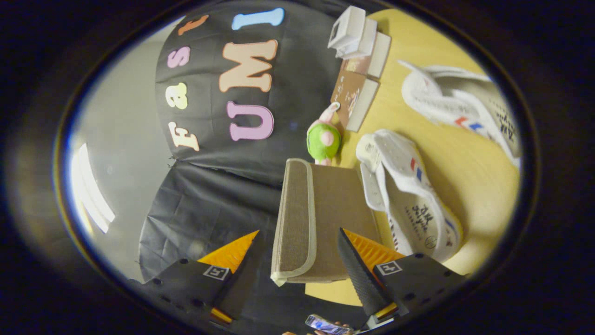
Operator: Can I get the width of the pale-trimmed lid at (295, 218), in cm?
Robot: 5.3 cm
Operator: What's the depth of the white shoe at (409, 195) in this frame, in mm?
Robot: 145 mm
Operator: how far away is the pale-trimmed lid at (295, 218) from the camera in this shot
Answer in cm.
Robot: 20.5 cm
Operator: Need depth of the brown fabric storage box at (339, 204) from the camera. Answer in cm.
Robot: 24.7 cm
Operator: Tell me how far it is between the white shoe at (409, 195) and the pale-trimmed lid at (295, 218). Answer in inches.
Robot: 6.1 in
